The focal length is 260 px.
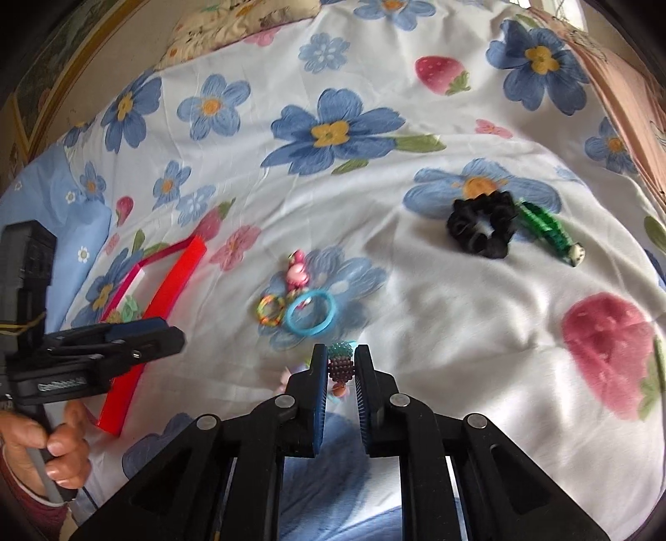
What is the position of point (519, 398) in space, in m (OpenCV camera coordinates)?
(0.095, 0.059, 0.100)

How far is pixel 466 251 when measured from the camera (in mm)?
182

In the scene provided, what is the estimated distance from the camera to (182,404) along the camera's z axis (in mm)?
166

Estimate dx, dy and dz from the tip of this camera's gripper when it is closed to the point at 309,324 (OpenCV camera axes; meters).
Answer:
(-0.023, -0.007, 0.063)

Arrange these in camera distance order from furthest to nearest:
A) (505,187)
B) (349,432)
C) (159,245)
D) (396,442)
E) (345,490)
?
(159,245), (505,187), (349,432), (345,490), (396,442)

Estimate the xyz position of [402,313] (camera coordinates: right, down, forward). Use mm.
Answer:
(45, 20, 175)

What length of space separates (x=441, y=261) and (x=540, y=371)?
11.2 cm

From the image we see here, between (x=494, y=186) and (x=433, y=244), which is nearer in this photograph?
(x=433, y=244)

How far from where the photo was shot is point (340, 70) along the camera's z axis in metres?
0.397

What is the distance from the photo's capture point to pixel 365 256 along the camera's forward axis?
0.223 m

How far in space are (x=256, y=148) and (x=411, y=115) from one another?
331mm

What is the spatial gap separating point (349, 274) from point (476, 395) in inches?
5.47

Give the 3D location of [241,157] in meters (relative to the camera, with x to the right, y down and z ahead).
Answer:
(-0.213, -0.282, 0.488)

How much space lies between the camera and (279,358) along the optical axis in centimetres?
17.9

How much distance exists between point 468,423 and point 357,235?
0.664 ft

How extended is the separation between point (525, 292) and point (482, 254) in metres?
0.045

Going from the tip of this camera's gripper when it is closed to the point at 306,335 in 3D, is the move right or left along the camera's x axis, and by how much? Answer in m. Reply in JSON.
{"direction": "left", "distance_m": 0.024}

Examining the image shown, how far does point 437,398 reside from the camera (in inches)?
4.82

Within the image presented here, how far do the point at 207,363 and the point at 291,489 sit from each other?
130mm

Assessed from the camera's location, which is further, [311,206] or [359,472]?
[311,206]

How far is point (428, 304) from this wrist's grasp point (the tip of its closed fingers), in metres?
0.080

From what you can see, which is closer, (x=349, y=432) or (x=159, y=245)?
(x=349, y=432)

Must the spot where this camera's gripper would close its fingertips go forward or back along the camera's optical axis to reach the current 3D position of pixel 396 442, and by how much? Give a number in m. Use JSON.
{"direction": "back", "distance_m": 0.067}

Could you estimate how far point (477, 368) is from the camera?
0.415ft

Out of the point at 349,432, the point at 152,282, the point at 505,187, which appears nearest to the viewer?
the point at 349,432

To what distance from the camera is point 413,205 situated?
0.241 metres

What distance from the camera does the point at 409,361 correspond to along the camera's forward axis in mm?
149
